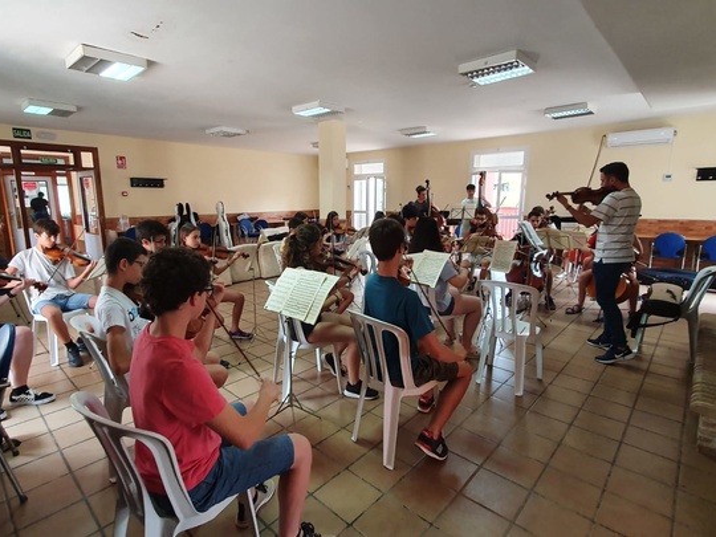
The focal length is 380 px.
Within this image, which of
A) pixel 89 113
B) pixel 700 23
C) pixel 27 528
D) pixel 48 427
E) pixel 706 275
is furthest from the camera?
pixel 89 113

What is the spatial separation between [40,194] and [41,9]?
242 inches

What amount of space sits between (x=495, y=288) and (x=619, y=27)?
1.87 m

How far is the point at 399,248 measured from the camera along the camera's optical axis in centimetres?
182

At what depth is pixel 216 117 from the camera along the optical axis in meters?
5.49

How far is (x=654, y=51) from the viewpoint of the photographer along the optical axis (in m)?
3.00

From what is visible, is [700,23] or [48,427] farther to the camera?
[700,23]

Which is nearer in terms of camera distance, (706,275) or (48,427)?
(48,427)

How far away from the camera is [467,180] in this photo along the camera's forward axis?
838cm

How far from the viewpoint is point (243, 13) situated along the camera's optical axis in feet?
7.82

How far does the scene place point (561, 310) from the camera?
4430 millimetres

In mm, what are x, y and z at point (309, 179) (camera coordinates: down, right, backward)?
(-2638, -1472, -11120)

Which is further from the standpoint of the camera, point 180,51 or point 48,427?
point 180,51

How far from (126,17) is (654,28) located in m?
3.46

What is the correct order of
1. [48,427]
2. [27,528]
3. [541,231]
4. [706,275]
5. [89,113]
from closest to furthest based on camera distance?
[27,528] → [48,427] → [706,275] → [541,231] → [89,113]

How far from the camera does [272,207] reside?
1020 cm

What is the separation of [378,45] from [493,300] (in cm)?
214

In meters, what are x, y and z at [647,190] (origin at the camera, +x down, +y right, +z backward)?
(-1.28, 4.71, -6.45)

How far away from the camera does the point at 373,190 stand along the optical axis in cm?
1021

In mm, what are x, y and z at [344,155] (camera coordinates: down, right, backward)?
(-1752, -235, -5852)

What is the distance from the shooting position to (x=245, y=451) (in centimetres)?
118

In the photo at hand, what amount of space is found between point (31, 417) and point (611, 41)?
4.63m

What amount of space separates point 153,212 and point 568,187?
829 cm
